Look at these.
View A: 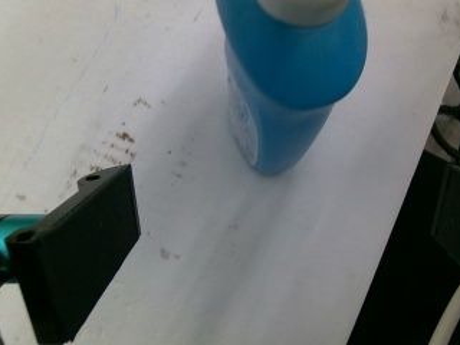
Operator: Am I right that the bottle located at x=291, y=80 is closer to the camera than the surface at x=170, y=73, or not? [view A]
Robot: yes
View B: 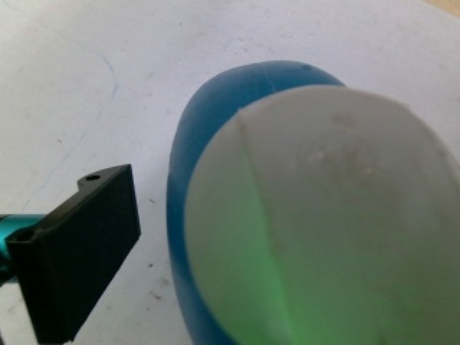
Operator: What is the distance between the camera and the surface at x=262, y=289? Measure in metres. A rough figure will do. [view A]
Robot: Roughly 0.25 m from the viewpoint.
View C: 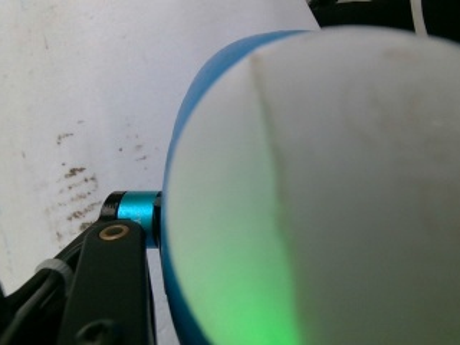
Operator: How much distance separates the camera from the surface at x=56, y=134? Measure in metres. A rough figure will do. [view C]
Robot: 0.27 m, roughly.
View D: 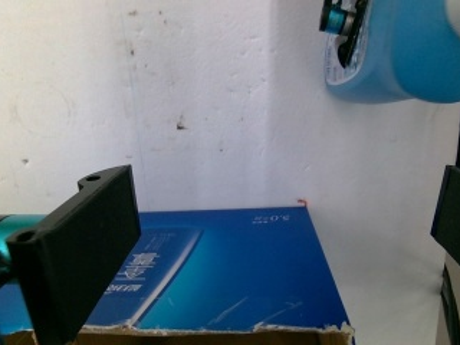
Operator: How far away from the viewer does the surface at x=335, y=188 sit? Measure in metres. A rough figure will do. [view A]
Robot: Somewhere near 0.26 m.
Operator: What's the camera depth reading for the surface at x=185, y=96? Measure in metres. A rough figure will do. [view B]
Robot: 0.25 m or so.
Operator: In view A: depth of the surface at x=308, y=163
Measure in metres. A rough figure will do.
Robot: It's roughly 0.27 m from the lens.
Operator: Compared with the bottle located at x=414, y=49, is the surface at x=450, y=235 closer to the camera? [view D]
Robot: yes
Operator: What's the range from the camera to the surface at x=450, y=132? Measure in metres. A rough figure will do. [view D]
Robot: Maybe 0.27 m.
